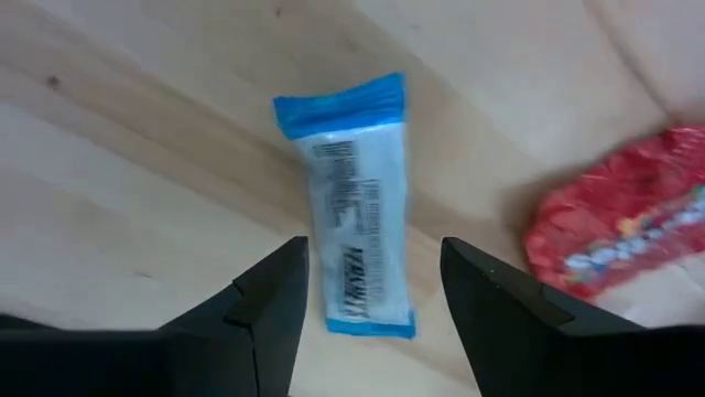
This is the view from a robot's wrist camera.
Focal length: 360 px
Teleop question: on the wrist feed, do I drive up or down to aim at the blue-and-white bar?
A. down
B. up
B
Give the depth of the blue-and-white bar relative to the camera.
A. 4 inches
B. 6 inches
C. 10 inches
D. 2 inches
A
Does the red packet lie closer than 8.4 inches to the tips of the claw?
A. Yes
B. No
A
